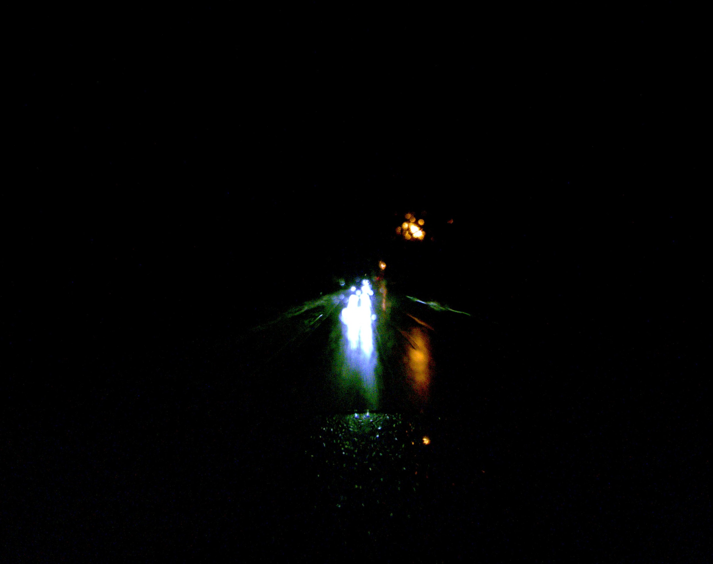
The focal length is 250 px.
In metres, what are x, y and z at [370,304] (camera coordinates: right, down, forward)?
(0.96, 1.47, 18.65)

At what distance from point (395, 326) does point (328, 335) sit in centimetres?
274

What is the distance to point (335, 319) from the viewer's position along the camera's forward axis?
469 inches

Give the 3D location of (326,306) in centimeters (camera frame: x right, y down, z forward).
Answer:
(-233, 156, 1844)

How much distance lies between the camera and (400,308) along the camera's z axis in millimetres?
15624

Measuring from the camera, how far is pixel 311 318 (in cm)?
1210

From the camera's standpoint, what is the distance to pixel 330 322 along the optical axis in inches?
426

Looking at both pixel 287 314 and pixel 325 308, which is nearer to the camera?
pixel 287 314

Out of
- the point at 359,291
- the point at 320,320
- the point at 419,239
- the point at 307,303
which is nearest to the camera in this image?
the point at 320,320

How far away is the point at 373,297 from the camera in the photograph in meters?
25.6

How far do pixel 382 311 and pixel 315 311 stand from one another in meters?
4.42

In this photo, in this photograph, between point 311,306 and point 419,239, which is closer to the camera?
point 311,306

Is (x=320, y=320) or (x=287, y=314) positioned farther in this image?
(x=287, y=314)

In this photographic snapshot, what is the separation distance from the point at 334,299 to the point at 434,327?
15726mm

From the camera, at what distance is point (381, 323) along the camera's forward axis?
33.5ft

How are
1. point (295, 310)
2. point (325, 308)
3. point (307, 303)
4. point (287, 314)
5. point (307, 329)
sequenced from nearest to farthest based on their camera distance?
point (307, 329), point (287, 314), point (295, 310), point (325, 308), point (307, 303)

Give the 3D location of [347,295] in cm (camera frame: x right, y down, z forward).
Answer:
(-135, 130, 3084)

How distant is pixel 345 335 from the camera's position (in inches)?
317

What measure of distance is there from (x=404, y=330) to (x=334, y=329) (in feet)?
8.28

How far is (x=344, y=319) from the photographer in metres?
11.6

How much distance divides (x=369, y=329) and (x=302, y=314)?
20.4 feet

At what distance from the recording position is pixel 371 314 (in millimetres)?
13215

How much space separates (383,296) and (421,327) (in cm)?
1733
